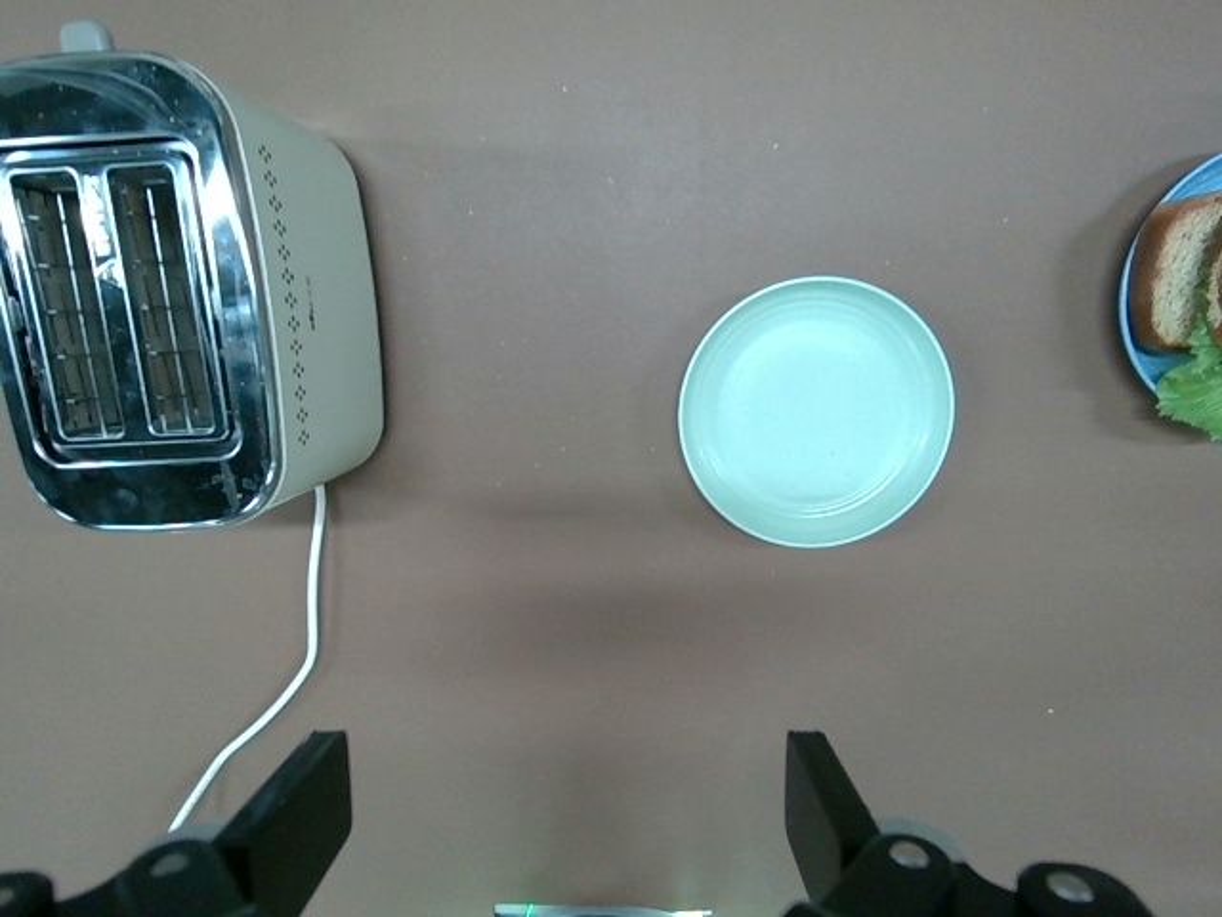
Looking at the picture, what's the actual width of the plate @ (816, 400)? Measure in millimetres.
200 mm
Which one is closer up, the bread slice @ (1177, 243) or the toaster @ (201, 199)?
the toaster
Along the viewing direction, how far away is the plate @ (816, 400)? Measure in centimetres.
55.5 cm
